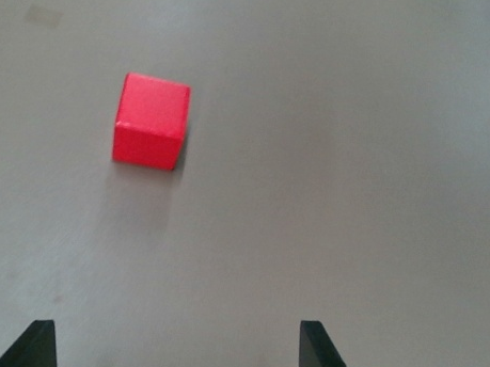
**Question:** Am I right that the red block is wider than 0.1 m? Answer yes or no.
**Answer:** no

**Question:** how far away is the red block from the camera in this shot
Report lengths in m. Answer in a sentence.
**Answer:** The camera is 0.294 m from the red block.

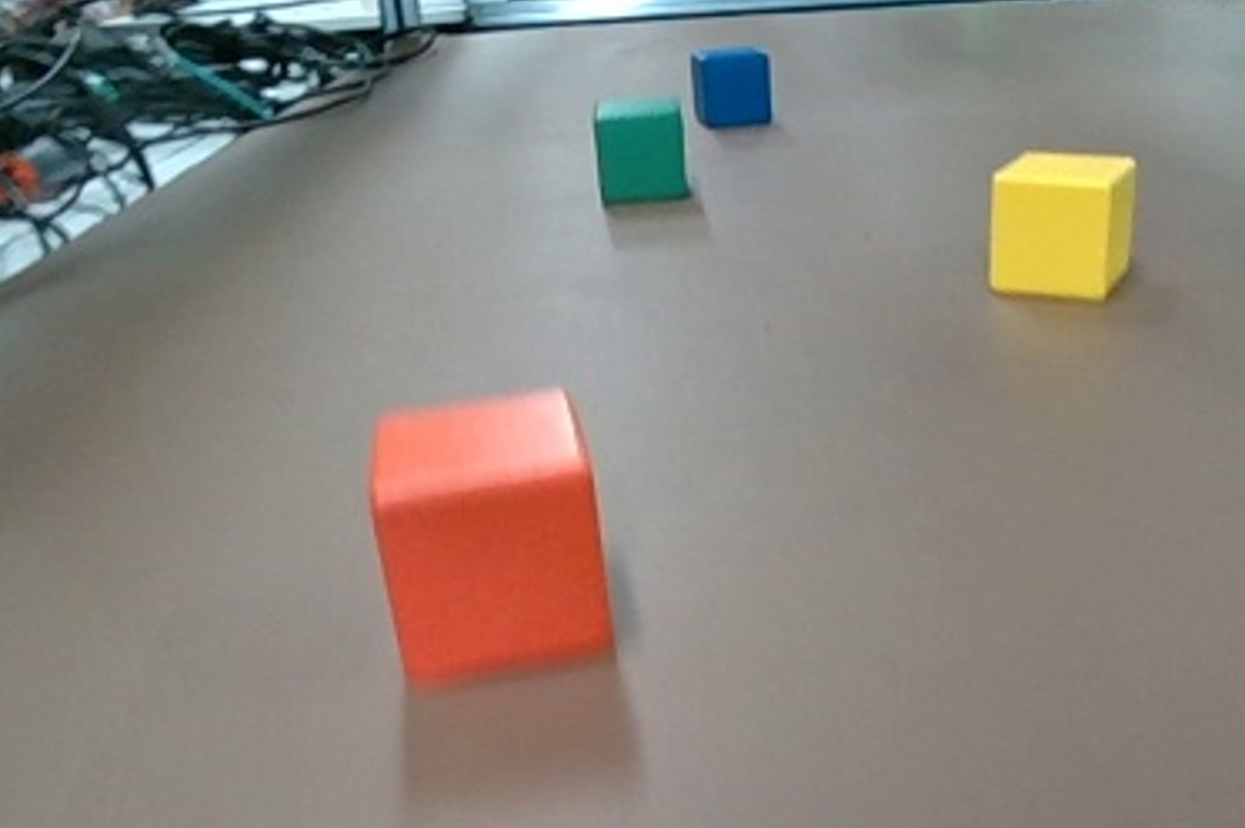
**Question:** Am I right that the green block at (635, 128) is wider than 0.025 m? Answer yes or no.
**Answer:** yes

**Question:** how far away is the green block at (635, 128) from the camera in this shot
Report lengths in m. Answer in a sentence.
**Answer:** The camera is 0.730 m from the green block at (635, 128).

